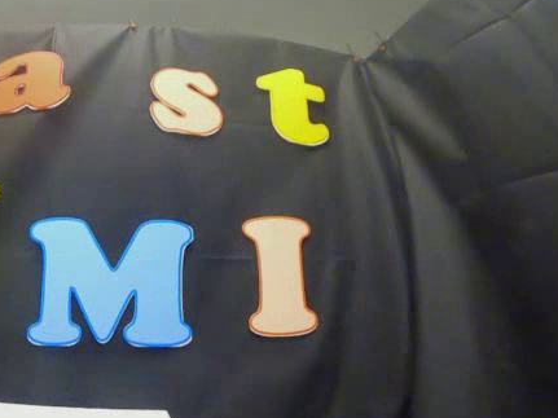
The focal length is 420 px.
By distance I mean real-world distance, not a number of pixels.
A straight line from the spot at pixel <396, 192> to the spot at pixel <27, 88> would be 94 centimeters long.
From the lens, the spot at pixel <185, 369> is about 80 centimeters away.
Measured from the camera, the spot at pixel <400, 194> is 102 centimeters away.
